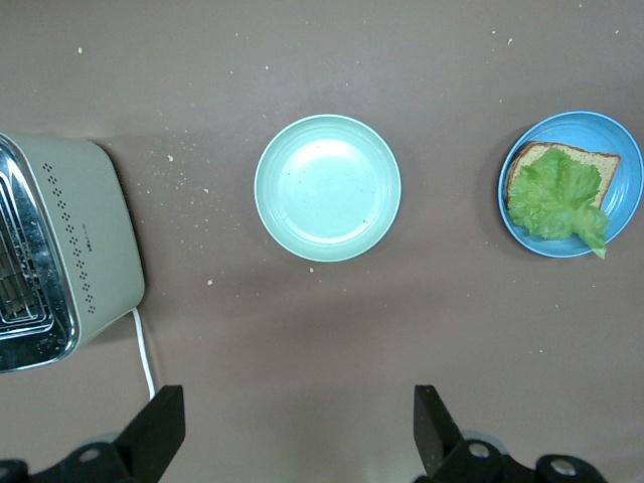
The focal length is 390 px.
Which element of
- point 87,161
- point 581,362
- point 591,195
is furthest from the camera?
point 581,362

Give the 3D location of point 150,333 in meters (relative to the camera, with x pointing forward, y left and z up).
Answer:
(0.588, 0.265, -0.133)

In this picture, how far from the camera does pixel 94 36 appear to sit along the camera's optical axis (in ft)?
1.670

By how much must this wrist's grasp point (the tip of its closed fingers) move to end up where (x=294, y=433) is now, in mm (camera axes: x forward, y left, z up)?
(457, 39, -238)

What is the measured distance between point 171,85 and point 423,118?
0.343m

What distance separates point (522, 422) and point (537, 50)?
0.553 metres

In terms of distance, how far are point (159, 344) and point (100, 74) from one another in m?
0.390

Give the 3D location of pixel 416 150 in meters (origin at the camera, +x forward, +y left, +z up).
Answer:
(0.539, -0.126, 0.132)

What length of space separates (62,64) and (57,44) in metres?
0.025

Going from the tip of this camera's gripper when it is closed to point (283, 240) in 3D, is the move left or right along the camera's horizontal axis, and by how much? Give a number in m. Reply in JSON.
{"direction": "left", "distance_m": 0.048}

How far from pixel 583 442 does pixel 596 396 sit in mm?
81

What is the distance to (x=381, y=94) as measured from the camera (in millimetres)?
524

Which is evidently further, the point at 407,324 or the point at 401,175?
the point at 407,324

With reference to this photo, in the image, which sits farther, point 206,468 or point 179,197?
point 206,468

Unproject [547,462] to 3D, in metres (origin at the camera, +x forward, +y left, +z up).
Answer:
(0.098, -0.056, -0.055)

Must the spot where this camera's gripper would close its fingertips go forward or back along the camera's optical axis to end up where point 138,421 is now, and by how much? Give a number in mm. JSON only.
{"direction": "back", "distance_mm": 44}

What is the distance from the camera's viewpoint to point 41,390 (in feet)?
1.986

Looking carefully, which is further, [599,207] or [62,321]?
[599,207]

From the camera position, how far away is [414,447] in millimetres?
627

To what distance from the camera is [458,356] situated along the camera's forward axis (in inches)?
23.49

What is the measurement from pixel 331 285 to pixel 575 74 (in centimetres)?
44.0

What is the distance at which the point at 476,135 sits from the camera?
0.536 meters

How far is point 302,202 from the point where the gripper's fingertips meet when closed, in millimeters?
402

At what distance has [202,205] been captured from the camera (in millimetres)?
552

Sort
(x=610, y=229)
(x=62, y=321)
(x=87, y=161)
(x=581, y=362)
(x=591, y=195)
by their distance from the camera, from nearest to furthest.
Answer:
1. (x=62, y=321)
2. (x=87, y=161)
3. (x=591, y=195)
4. (x=610, y=229)
5. (x=581, y=362)

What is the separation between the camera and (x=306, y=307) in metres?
0.581

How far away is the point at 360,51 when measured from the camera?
20.24 inches
